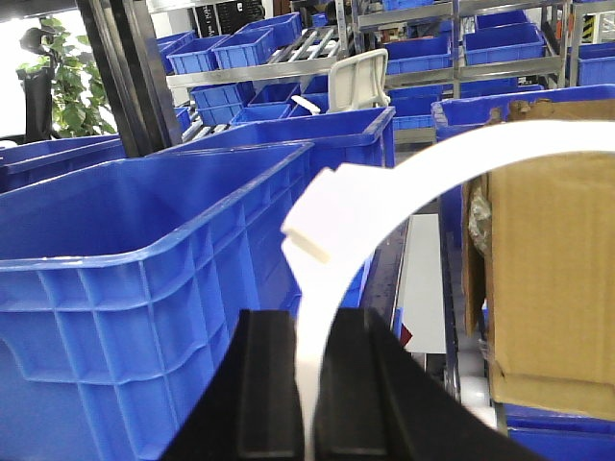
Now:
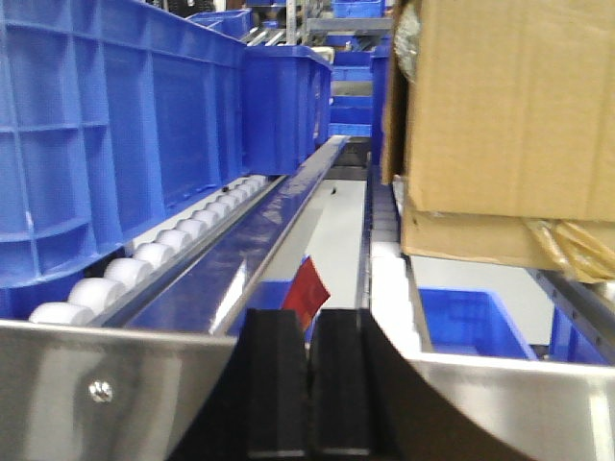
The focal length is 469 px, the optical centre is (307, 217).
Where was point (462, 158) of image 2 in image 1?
[545, 329]
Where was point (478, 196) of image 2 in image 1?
[563, 362]
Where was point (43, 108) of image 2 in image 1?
[180, 343]
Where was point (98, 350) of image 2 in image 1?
out of view
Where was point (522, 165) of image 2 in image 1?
[605, 337]
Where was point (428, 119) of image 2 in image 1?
[508, 294]
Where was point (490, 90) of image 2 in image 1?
[568, 272]
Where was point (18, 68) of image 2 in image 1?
[161, 326]
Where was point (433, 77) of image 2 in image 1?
[510, 259]
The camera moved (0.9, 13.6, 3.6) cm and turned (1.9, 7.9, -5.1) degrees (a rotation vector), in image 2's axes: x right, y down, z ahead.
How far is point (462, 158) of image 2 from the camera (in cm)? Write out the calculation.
In image 1: (545, 329)
Lens distortion: small
Corrected for the turn = (545, 329) rotated by (-1.9, -7.9, 5.1) degrees = (460, 356)
Disparity in y = 356 - 158 = 198 px
Pixels from centre = 356 - 217 = 139 px
Depth = (focal length * move down - pixels from centre * move ahead) / disparity = (469 * 13.6 - 139 * 3.6) / 198 = (6378.4 - 500.4) / 198 = 5878 / 198 = 29.7 cm
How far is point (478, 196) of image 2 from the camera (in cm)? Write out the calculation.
In image 1: (563, 362)
Lens distortion: small
Corrected for the turn = (563, 362) rotated by (-1.9, -7.9, 5.1) degrees = (473, 388)
Disparity in y = 388 - 196 = 192 px
Pixels from centre = 388 - 217 = 171 px
Depth = (focal length * move down - pixels from centre * move ahead) / disparity = (469 * 13.6 - 171 * 3.6) / 192 = (6378.4 - 615.6) / 192 = 5762.8 / 192 = 30.0 cm
